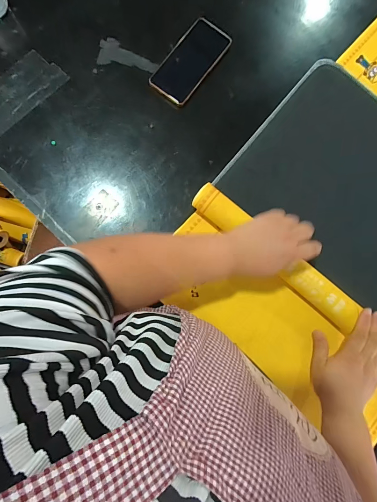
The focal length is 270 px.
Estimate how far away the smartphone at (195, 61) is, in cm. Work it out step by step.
Edge pixels: (217, 27), (163, 95)
Physical size parallel to the image plane ~ 16.4 cm
Size in pixels = sqrt((217 - 163)**2 + (95 - 27)**2) = 87 px
Distance from the camera = focal length * physical size / size in pixels = 270 * 16.4 / 87 = 50.9 cm
